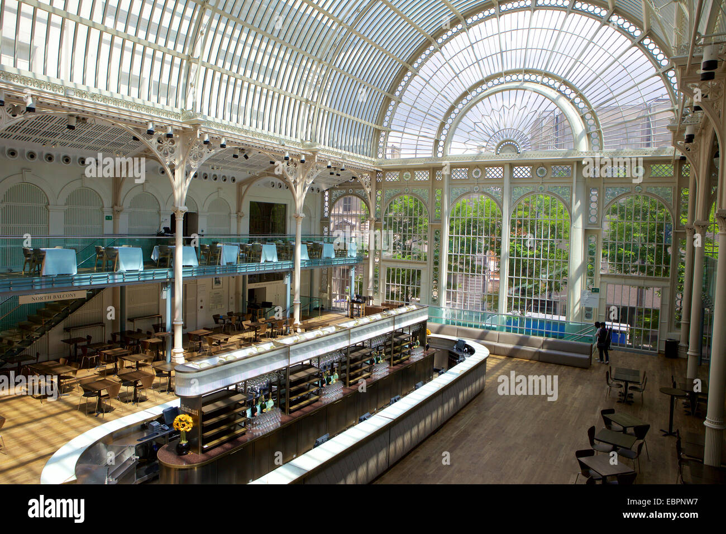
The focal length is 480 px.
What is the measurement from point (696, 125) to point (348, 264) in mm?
17665

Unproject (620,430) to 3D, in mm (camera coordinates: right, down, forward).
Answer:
(6059, 3862, 11328)

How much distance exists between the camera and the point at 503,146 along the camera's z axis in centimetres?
2577

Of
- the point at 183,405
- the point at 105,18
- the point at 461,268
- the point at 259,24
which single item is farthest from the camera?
the point at 461,268

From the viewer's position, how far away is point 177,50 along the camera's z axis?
16.8 meters

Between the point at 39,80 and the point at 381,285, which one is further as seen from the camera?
the point at 381,285

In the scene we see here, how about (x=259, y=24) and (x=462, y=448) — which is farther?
(x=259, y=24)

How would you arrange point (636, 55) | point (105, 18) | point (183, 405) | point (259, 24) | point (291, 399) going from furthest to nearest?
point (636, 55) > point (259, 24) > point (105, 18) > point (291, 399) > point (183, 405)

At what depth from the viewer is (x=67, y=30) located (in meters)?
13.8

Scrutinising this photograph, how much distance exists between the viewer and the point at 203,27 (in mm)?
16906

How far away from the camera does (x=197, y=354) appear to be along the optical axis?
1856cm

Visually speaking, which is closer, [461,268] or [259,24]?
[259,24]

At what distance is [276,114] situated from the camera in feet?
70.4

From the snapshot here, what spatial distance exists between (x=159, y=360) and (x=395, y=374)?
8.84 m

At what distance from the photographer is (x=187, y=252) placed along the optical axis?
18.8m

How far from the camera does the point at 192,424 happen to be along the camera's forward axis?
8805 millimetres

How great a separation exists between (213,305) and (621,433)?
19.4 m

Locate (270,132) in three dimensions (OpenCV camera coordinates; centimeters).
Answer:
(-409, -591, 2116)

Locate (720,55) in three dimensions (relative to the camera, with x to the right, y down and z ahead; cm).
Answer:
(627, -372, 845)

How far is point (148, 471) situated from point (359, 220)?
22.9 metres

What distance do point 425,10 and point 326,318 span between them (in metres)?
17.0

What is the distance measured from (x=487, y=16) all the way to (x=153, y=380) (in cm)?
2272

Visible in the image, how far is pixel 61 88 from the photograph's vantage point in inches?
517
